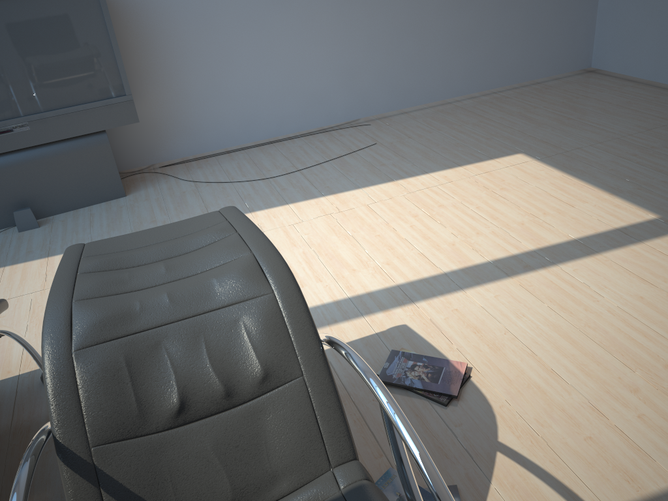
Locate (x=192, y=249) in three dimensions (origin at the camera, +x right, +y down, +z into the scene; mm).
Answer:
(-474, -3, 1934)

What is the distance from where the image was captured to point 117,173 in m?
4.15

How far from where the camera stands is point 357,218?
3521 millimetres

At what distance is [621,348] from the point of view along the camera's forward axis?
7.48ft

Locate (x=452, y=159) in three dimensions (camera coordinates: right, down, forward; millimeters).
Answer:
(858, -660, 4195)

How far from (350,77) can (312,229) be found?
6.71 feet

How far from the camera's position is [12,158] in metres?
3.84

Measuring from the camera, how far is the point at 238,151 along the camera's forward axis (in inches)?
191

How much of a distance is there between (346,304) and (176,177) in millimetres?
2308

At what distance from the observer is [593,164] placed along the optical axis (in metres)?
3.85

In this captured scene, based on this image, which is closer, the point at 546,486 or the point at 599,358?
the point at 546,486

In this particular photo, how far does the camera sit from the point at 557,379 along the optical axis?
2.17 metres

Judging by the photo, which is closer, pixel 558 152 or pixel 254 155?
pixel 558 152

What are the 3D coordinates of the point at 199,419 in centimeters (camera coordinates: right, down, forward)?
(-35, 44, 150)

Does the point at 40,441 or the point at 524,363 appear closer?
the point at 40,441

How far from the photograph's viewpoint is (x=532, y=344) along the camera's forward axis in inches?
92.9

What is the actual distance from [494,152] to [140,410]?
3.41 meters

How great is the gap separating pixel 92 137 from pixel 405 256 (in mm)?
2407

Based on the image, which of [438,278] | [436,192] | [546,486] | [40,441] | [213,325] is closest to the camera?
[40,441]

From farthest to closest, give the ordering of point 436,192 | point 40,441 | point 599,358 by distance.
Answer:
point 436,192, point 599,358, point 40,441

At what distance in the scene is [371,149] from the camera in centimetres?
457

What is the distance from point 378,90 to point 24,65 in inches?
109

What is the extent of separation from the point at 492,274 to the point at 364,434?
3.84ft
